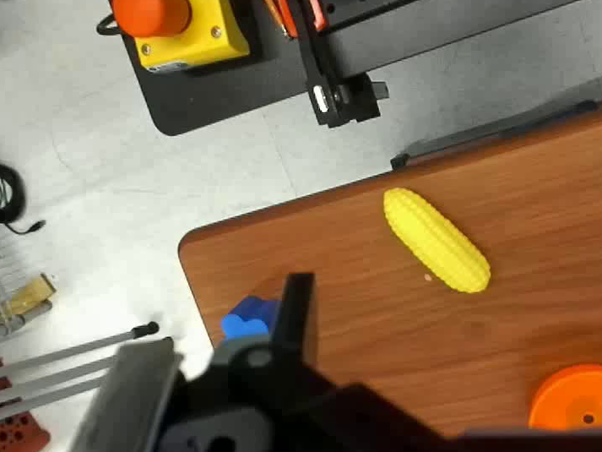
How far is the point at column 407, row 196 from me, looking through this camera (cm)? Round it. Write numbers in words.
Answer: Forty-two centimetres
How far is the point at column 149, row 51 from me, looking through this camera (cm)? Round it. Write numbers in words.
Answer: Forty-eight centimetres
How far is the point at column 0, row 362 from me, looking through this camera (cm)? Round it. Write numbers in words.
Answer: One hundred seventy centimetres
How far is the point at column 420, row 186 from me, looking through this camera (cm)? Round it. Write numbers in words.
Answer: Forty-three centimetres
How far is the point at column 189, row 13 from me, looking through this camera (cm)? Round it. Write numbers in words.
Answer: Forty-six centimetres
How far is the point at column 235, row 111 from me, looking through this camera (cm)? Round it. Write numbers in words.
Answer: Fifty-two centimetres
